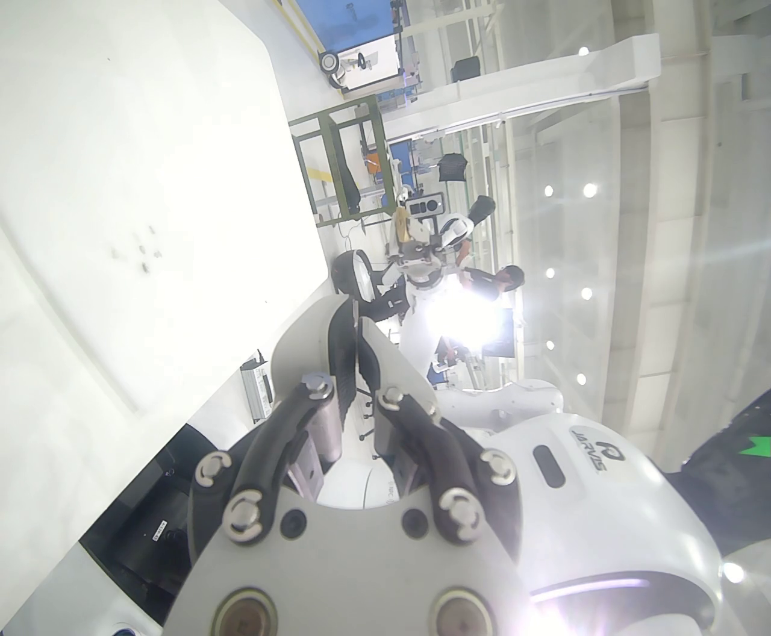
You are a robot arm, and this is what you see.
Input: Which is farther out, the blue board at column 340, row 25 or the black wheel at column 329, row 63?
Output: The black wheel
